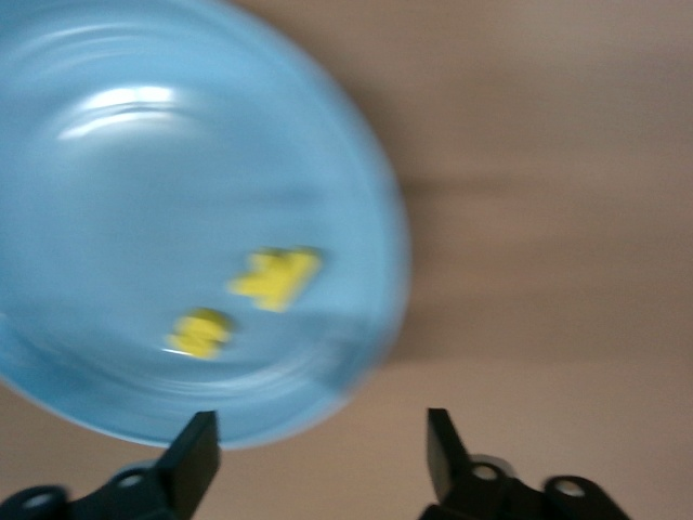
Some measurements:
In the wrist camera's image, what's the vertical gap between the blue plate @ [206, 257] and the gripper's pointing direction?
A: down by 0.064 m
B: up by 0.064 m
B: up by 0.064 m
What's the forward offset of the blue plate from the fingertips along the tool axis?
0.024 m
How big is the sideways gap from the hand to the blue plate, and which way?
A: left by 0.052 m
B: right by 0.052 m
A: left by 0.052 m
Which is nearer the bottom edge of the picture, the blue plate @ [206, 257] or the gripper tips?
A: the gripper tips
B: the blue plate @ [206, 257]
A: the gripper tips
